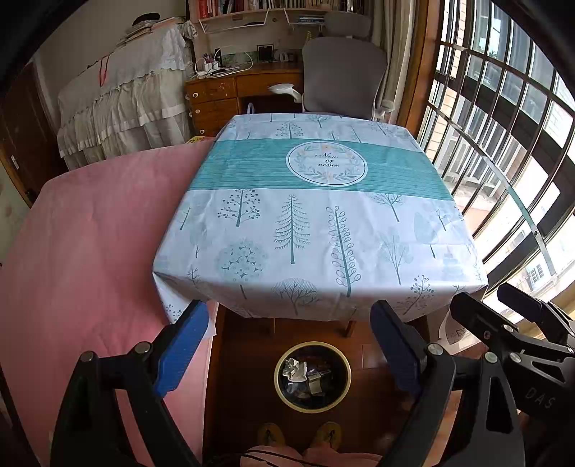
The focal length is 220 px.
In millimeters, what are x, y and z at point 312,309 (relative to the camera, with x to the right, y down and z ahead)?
(47, 118, 381)

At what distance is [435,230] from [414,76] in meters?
0.980

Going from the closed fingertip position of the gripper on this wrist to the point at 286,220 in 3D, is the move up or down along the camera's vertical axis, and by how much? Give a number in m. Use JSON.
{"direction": "up", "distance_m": 0.077}

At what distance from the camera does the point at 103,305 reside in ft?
1.415

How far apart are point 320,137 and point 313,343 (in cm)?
63.5

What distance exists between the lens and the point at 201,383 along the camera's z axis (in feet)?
1.617

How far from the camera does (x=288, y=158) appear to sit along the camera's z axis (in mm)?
529

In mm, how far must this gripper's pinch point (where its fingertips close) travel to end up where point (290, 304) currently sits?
250

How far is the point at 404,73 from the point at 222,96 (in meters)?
1.097

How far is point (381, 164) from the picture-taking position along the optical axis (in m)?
0.519

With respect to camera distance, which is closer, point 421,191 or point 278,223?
point 278,223

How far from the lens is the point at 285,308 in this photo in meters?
0.384

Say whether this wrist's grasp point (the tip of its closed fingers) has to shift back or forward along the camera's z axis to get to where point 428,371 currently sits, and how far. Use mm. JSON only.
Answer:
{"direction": "back", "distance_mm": 70}

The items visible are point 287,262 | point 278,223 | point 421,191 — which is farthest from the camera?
point 421,191

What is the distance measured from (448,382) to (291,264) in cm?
30.7

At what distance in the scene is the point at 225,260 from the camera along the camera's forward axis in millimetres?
357

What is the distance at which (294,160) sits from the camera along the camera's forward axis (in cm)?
52.2

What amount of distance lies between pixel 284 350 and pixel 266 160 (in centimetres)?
75.0

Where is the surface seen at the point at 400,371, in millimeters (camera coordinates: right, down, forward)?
(48, 54, 72)

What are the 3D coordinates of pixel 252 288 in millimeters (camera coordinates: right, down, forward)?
(-53, 71, 339)

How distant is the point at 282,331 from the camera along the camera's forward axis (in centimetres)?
91.9

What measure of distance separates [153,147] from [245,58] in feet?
3.295

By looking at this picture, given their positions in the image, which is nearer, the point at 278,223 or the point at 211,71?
the point at 278,223

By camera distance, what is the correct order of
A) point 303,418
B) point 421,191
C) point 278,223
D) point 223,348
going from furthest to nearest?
1. point 223,348
2. point 303,418
3. point 421,191
4. point 278,223

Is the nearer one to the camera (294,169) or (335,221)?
(335,221)

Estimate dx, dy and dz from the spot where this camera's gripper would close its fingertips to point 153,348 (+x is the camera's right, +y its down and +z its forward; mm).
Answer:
(-54, 9, -59)

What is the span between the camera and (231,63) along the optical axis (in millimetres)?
1282
